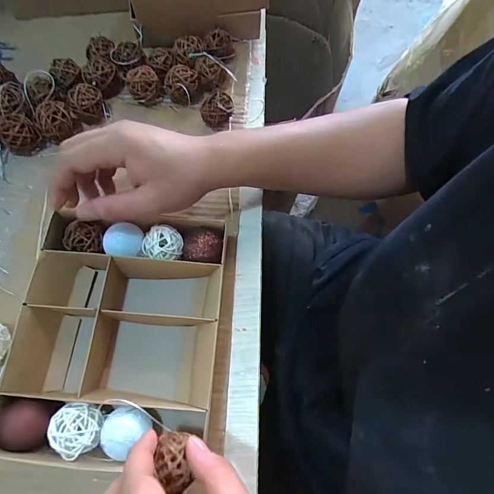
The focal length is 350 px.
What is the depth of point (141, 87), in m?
0.403
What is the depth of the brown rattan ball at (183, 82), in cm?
42.1
